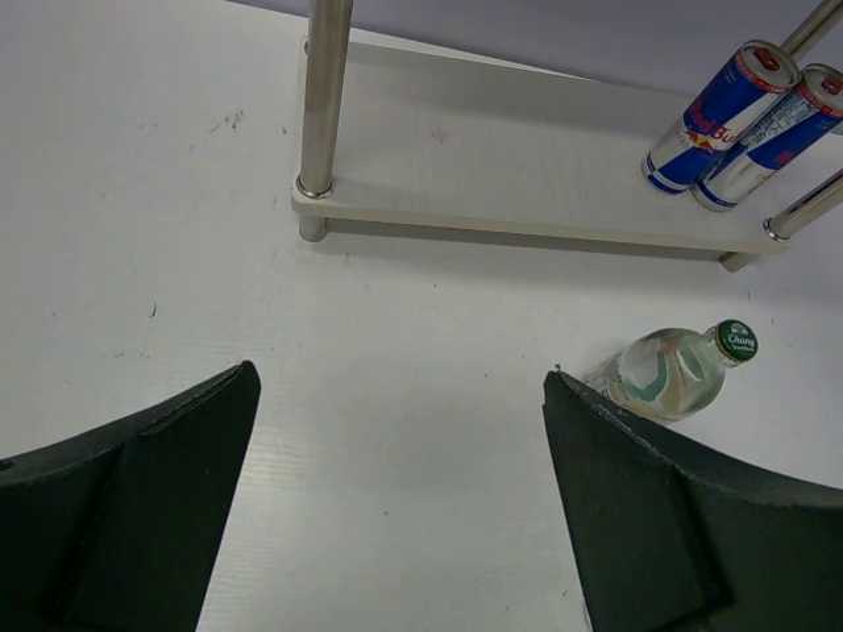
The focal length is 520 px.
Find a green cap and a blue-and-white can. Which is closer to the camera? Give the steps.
Green cap: at (735, 339), depth ~ 31.1 cm
Blue-and-white can: at (759, 73), depth ~ 39.5 cm
Comparison: 31.1 < 39.5
Closer: green cap
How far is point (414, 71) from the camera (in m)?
0.497
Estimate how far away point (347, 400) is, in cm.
41.4
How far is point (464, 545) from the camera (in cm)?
38.8
